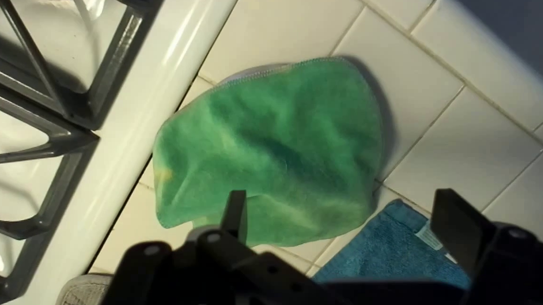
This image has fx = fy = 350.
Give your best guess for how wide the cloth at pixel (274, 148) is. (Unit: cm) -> 20.8
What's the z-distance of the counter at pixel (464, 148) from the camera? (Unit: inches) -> 12.4
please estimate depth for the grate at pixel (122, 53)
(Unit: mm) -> 268
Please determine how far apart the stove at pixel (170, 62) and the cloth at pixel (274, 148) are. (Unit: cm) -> 11.0
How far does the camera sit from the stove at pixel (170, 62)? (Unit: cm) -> 27.5
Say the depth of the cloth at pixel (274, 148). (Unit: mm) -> 254
